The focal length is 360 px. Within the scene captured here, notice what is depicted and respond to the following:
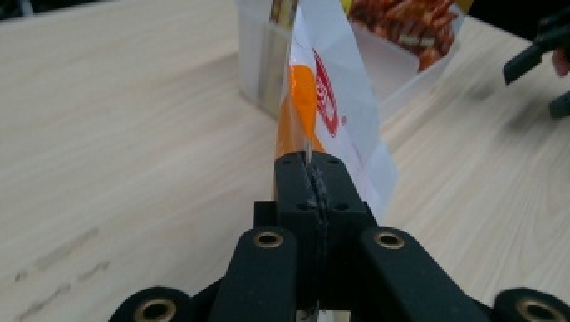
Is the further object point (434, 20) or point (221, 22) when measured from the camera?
point (221, 22)

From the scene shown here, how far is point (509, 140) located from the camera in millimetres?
373

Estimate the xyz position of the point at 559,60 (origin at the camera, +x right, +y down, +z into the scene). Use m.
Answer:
(0.276, -0.101, 0.369)

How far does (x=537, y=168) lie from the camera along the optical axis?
1.144ft

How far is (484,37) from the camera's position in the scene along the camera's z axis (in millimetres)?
556

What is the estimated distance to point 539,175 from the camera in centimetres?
34.1

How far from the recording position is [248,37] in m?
0.297

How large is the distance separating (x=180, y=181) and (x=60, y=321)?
0.376 ft

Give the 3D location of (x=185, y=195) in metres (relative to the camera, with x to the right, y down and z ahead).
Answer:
(-0.073, 0.025, 0.261)

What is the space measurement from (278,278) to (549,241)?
0.309 meters

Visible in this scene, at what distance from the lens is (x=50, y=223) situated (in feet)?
0.748

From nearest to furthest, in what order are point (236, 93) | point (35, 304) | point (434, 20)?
point (35, 304) < point (236, 93) < point (434, 20)

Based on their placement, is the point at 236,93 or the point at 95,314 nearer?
the point at 95,314

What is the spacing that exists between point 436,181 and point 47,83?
1.182 feet

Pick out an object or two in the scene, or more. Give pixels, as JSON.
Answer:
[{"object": "pouch", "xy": [329, 102]}]

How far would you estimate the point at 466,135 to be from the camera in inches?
14.47

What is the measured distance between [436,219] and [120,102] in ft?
0.940

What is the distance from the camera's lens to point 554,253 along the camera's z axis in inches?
10.95
